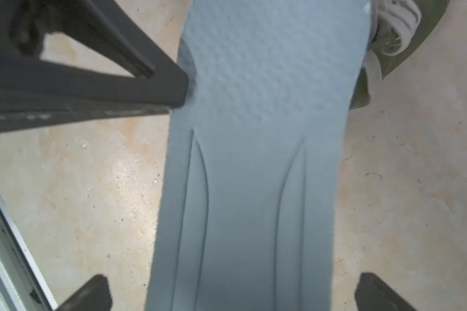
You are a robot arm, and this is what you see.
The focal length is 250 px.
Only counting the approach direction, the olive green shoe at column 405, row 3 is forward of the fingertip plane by 13.9 cm.
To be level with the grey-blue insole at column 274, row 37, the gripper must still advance 3.9 cm.
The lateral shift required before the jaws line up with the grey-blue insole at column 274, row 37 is 1.4 cm to the right.
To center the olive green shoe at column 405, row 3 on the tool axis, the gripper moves 12.1 cm to the right and 8.4 cm up.
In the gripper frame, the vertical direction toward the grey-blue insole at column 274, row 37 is up.
